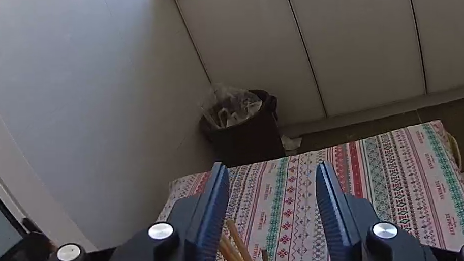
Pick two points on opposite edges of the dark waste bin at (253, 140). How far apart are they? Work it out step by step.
True size: about 25.0 cm
Edges: (204, 135), (276, 121)
Apparent size = sqrt((276 - 204)^2 + (135 - 121)^2) = 73 px
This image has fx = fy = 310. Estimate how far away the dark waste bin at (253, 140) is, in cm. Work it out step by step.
Distance from the camera = focal length * true size / apparent size = 310 * 25.0 / 73 = 106.2 cm
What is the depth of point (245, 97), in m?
1.14
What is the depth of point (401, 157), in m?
0.54
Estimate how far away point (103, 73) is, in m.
0.70
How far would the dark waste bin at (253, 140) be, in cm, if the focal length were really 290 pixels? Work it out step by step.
Distance from the camera = focal length * true size / apparent size = 290 * 25.0 / 73 = 99.3 cm
